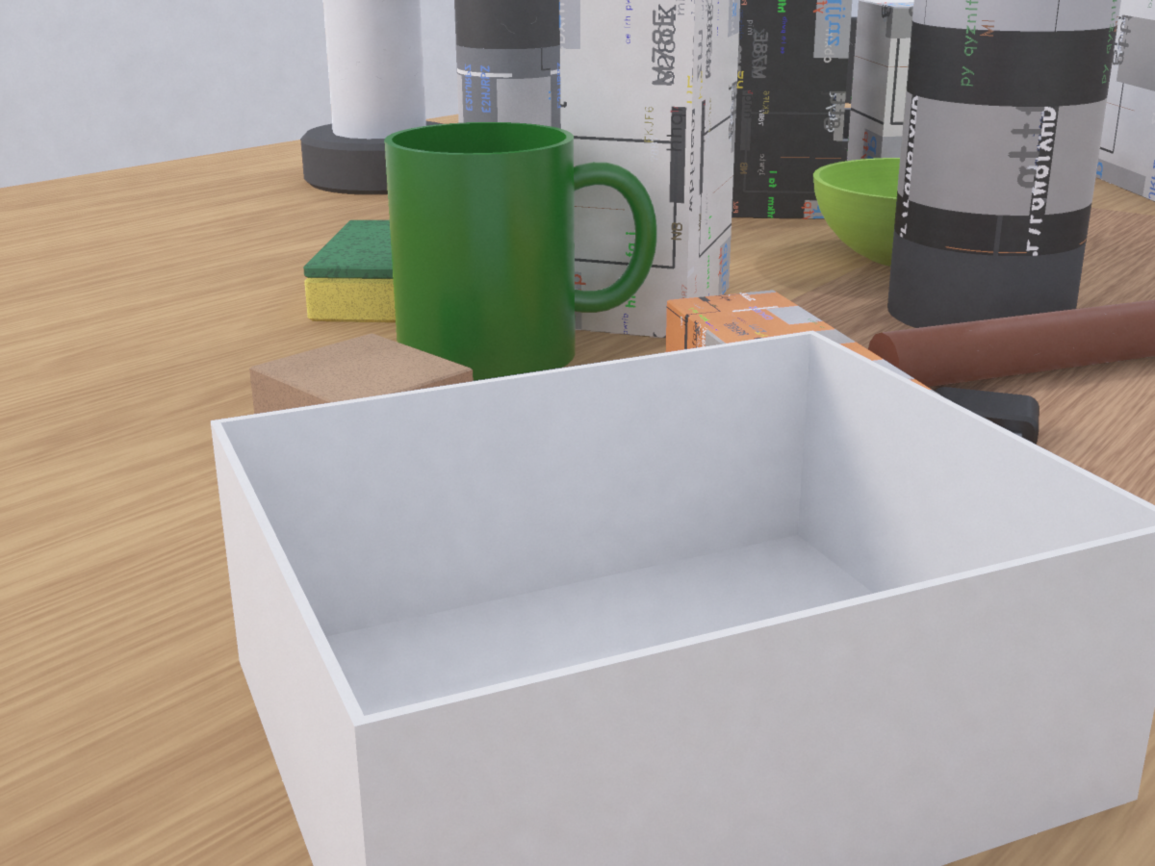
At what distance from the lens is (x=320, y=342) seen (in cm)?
60.9

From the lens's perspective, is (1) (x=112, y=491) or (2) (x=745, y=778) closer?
(2) (x=745, y=778)

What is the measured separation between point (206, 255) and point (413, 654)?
46.6 cm

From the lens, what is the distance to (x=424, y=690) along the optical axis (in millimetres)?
337

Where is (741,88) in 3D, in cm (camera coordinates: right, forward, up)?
(10.0, 80.4, 21.1)

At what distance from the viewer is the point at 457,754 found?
0.717 ft

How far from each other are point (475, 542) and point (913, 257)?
32.5 cm

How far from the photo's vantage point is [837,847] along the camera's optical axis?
0.265m

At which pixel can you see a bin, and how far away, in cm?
[668, 548], 39.9 cm

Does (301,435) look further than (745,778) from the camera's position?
Yes

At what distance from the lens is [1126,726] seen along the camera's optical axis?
0.289 metres

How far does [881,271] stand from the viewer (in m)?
0.713

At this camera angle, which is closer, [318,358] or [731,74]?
[318,358]

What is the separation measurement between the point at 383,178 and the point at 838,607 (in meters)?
0.711

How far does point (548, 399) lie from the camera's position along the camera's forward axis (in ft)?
1.193

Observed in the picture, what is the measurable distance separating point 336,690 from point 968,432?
0.184 metres

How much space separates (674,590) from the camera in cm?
38.5

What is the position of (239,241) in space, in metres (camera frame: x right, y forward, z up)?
(-0.203, 0.787, 0.115)
